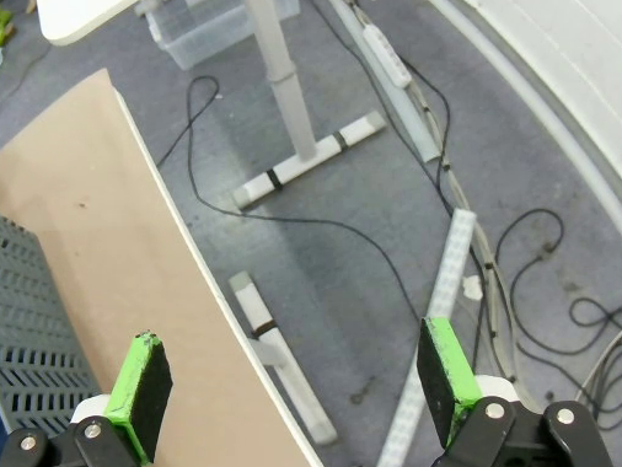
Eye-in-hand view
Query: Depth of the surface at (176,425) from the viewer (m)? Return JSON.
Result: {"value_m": 0.303}
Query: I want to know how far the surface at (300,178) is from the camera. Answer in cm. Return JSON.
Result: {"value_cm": 132.5}
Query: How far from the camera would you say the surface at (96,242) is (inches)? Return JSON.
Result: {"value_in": 14.0}
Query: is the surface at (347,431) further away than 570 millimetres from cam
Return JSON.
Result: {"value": true}
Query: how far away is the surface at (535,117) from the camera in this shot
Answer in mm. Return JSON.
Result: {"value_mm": 1273}
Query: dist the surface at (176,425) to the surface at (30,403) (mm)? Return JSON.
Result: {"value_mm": 115}
